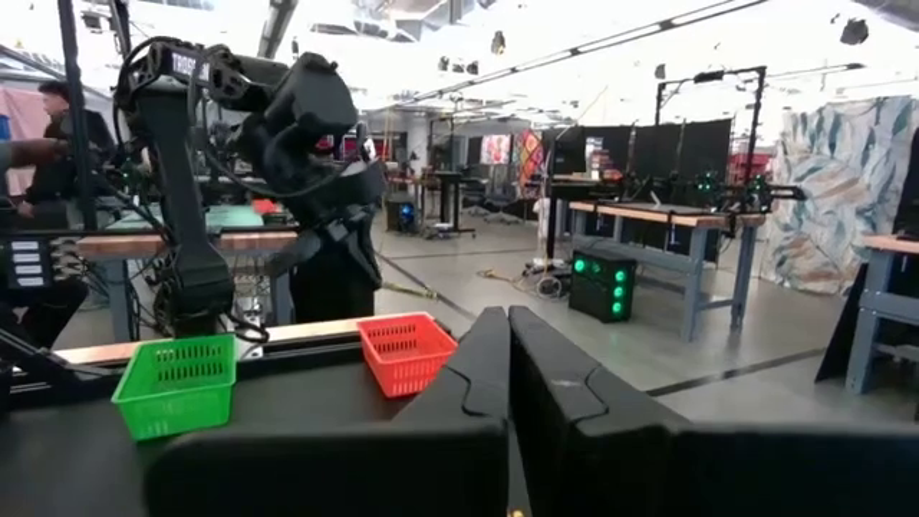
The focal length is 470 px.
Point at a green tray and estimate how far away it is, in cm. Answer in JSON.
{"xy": [174, 394], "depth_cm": 48.3}
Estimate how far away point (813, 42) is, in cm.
391.4
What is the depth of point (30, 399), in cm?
54.5
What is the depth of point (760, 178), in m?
3.215
